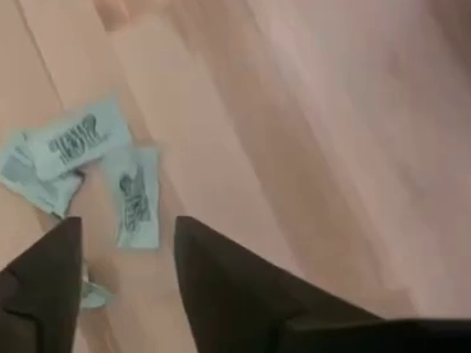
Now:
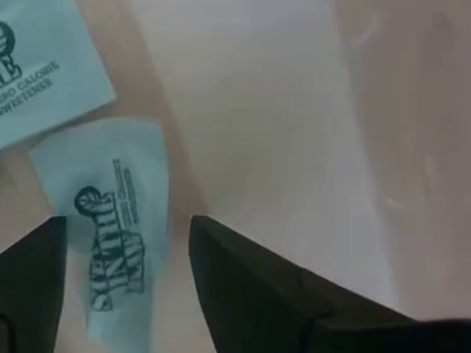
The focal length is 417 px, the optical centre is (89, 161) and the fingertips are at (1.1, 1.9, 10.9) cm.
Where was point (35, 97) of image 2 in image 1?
[102, 143]
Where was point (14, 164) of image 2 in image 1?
[93, 172]
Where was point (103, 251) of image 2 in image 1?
[130, 204]
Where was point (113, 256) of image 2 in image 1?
[134, 206]
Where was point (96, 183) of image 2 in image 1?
[129, 174]
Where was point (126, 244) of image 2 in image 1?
[140, 200]
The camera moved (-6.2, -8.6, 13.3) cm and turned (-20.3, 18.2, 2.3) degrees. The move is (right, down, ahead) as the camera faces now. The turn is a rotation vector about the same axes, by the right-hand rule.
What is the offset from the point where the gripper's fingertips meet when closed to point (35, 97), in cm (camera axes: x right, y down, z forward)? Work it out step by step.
Match in image 1: (102, 143)
Lens distortion: small
With the camera's turn undone = (102, 143) rotated by (20.3, -18.2, -2.3) degrees = (-44, -18)
Parallax in y = -18 - 97 = -115 px
Pixels from centre = -18 - 161 = -179 px
Depth = (focal length * move down - pixels from centre * move ahead) / parallax = (417 * (-8.6) - (-179) * 13.3) / (-115) = (-3586.2 - (-2380.7)) / (-115) = -1205.5 / (-115) = 10.5 cm
Right of the camera = (x - centre x) * depth / focal length = (35 - 89) * 10.5 / 417 = -1.4 cm
Down from the camera = (y - centre y) * depth / focal length = (97 - 161) * 10.5 / 417 = -1.6 cm
Offset = (right, down, depth) - fingertips = (-1.4, -1.6, 10.5) - (1.1, 1.9, 10.9) = (-2.5, -3.5, -0.4) cm
Between the fingers? no
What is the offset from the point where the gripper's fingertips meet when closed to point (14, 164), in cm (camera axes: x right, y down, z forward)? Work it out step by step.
Match in image 1: (93, 172)
Lens distortion: small
With the camera's turn undone = (93, 172) rotated by (20.3, -18.2, -2.3) degrees = (-52, 17)
Parallax in y = 17 - 164 = -147 px
Pixels from centre = 17 - 161 = -144 px
Depth = (focal length * move down - pixels from centre * move ahead) / parallax = (417 * (-8.6) - (-144) * 13.3) / (-147) = (-3586.2 - (-1915.2)) / (-147) = -1671 / (-147) = 11.4 cm
Right of the camera = (x - centre x) * depth / focal length = (14 - 89) * 11.4 / 417 = -2.1 cm
Down from the camera = (y - centre y) * depth / focal length = (164 - 161) * 11.4 / 417 = 0.1 cm
Offset = (right, down, depth) - fingertips = (-2.1, 0.1, 11.4) - (1.1, 1.9, 10.9) = (-3.2, -1.8, 0.5) cm
Between the fingers? maybe
